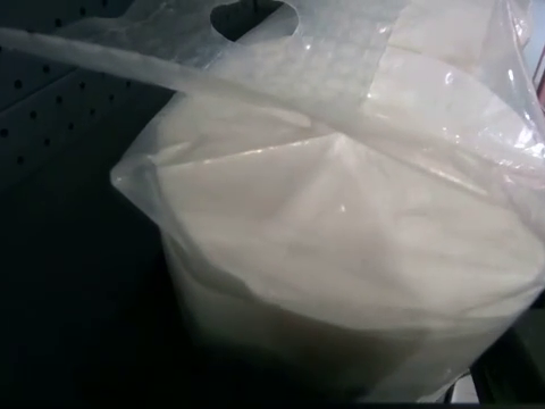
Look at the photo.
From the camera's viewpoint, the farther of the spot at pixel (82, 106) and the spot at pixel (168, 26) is the spot at pixel (168, 26).
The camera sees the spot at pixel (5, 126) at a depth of twenty-eight centimetres.
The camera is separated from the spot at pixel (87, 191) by twenty-nine centimetres.
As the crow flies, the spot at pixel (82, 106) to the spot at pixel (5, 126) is seven centimetres.
